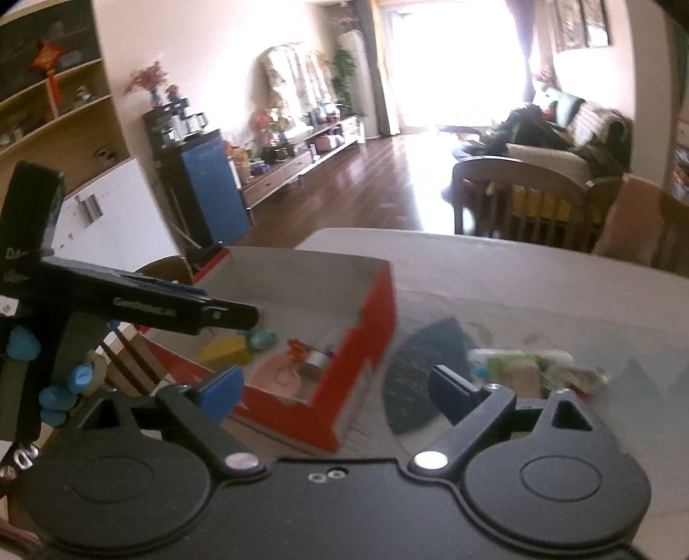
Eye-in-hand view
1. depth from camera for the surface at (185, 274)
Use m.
roughly 0.773 m
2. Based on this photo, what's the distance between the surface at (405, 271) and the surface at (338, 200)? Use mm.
roughly 2340 mm
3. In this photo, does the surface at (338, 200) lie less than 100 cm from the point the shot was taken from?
no
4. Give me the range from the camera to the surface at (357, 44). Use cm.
roughly 341.9 cm
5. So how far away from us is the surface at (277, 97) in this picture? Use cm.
roughly 281.9 cm
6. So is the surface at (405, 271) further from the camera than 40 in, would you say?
no
